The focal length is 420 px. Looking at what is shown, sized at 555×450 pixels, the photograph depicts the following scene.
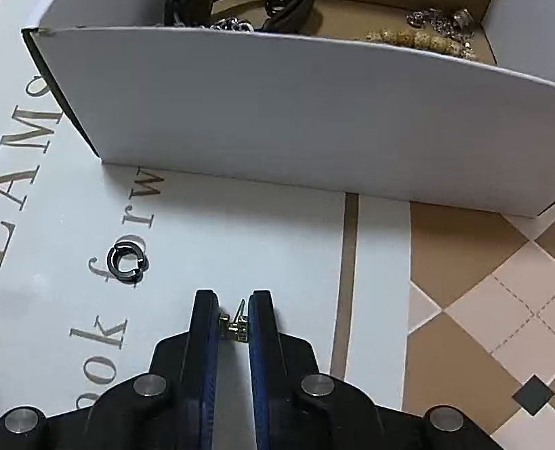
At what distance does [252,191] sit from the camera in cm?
15.0

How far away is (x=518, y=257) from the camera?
0.144 meters

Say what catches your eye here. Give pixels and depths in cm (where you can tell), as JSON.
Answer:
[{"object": "wooden bead bracelet", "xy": [419, 38]}, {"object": "white cardboard box", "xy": [336, 136], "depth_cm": 12.0}, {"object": "dark ring", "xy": [127, 262]}, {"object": "table", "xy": [541, 278], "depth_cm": 14.0}]

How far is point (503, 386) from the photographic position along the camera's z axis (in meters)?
0.124

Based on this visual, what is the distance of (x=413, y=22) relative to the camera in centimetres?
18.9

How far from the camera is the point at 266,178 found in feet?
0.487

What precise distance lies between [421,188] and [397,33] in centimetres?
8.6

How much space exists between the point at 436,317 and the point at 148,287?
0.322 ft

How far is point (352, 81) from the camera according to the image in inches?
3.82

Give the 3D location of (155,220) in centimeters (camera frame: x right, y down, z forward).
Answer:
(-4.3, -0.1, 14.4)

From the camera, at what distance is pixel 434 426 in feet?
0.225

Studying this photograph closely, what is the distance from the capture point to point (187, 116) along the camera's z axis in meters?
0.118

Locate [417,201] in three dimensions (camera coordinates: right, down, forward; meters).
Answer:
(0.053, -0.008, 0.151)

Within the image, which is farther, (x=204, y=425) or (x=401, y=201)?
(x=401, y=201)

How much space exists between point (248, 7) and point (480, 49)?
123mm

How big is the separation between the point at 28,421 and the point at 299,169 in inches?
4.34

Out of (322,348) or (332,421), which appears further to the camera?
(322,348)

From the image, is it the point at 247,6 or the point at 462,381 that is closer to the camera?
the point at 462,381
